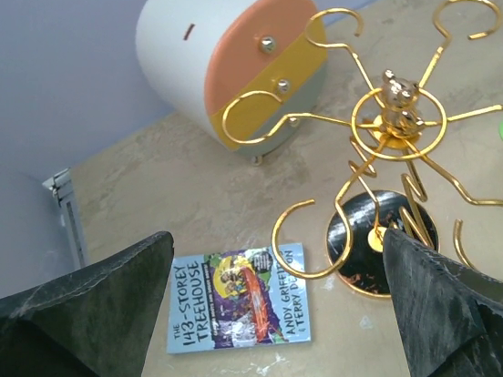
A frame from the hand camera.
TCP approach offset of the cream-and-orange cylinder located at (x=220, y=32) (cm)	32.1
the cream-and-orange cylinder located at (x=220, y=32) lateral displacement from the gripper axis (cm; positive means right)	-7.8
